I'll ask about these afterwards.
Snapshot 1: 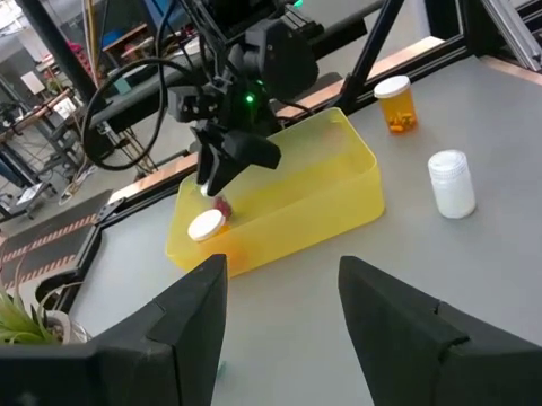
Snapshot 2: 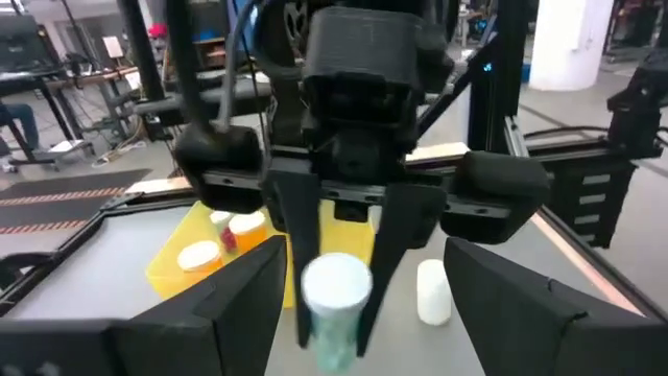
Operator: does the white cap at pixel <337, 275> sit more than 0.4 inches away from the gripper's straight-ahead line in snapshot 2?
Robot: yes
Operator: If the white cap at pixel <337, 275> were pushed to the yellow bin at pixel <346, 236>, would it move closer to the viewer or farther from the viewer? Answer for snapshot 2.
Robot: farther
